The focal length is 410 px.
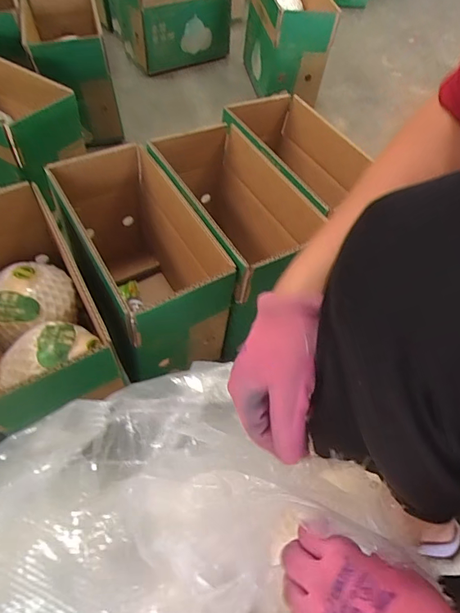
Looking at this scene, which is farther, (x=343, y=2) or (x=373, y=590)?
(x=343, y=2)

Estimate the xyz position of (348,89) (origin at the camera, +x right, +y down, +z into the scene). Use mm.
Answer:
(331, -606, 1145)

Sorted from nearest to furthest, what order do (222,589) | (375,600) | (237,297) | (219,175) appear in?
(375,600) → (222,589) → (237,297) → (219,175)

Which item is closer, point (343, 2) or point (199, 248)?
point (199, 248)

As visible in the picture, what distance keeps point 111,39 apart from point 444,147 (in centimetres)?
110.1

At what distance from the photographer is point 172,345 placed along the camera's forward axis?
0.52 m

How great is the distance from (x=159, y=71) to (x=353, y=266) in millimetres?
1074

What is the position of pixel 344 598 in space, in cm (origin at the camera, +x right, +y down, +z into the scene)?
(7.5, 19.1, 26.9)

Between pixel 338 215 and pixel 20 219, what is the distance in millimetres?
431

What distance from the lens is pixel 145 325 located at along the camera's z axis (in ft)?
1.46

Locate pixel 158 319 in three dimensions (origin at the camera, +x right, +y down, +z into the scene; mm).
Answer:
(-78, 14, 447)

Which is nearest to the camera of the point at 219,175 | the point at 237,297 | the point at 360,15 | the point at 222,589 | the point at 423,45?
the point at 222,589

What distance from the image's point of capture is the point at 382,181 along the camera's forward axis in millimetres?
318

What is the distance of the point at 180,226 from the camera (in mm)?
579

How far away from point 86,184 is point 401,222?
49.0cm

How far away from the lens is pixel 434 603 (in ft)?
0.83

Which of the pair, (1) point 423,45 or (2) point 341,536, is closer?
(2) point 341,536

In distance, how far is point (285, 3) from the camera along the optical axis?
102.4 centimetres

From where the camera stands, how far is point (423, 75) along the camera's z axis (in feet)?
3.88

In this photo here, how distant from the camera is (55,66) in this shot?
2.552ft

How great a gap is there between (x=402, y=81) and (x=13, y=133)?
3.520 feet

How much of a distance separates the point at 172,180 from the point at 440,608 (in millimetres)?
500

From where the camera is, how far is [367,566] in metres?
0.28
